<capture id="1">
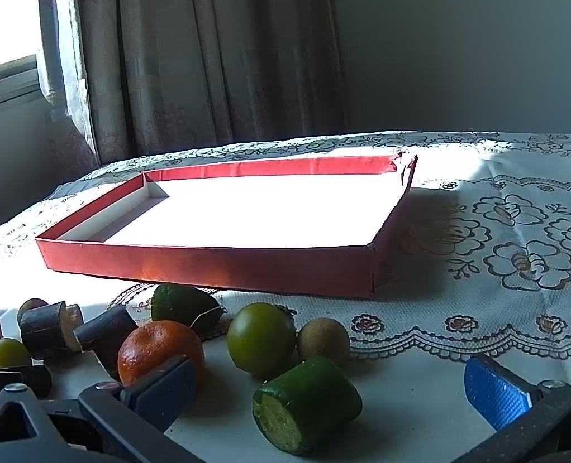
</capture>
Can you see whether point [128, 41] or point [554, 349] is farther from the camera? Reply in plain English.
I think point [128, 41].
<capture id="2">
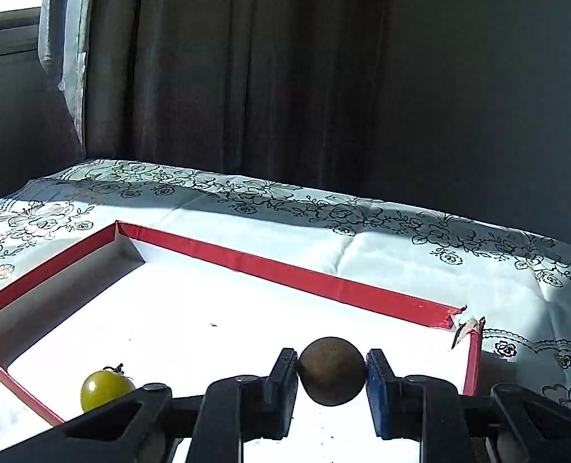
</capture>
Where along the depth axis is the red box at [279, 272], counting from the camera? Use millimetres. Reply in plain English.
That's 323 mm.
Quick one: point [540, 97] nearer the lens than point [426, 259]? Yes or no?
No
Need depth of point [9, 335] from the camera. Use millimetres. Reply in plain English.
Point [9, 335] sits about 263 mm away.
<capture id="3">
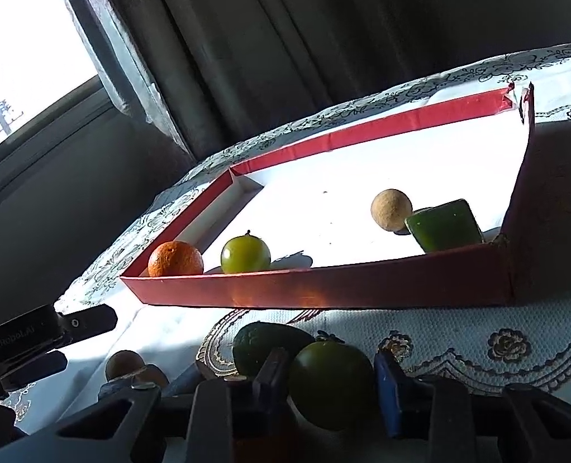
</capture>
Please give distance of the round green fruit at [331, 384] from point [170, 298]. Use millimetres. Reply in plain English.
They're about 219 mm apart.
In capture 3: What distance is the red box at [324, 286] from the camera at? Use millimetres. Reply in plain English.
It's about 212 mm away.
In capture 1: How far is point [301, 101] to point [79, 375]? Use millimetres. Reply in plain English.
About 1164 mm, straight-line.
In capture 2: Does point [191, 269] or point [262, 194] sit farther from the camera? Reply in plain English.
My answer is point [262, 194].
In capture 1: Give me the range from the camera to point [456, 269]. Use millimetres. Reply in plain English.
261 mm.
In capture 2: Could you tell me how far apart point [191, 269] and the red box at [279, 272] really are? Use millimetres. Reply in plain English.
~82 mm
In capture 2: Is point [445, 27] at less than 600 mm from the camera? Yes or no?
No
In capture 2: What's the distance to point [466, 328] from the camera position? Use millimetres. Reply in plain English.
About 268 mm from the camera.
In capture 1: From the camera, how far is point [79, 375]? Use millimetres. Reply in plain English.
I'd estimate 218 mm.
